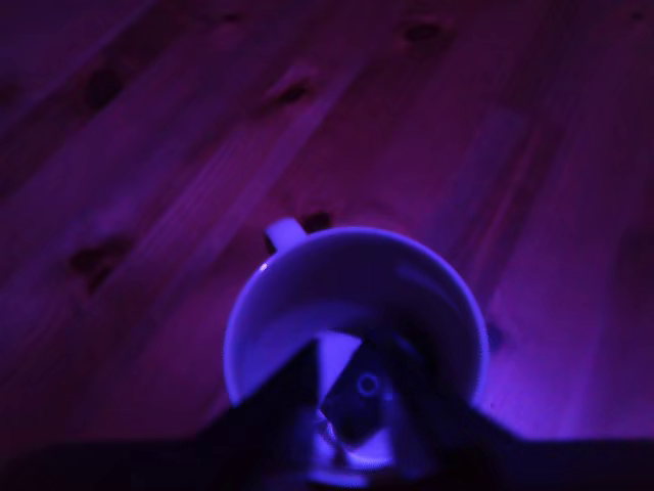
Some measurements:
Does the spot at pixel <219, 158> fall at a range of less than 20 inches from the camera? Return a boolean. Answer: True
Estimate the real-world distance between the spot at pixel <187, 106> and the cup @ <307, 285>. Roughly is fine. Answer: 8 inches
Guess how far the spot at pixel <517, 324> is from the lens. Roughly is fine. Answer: 9 inches
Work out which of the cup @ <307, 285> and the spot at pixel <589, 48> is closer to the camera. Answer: The cup @ <307, 285>
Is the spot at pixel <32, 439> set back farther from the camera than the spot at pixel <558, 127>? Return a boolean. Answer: False
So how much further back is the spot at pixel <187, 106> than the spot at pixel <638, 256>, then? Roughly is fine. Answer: 3 inches
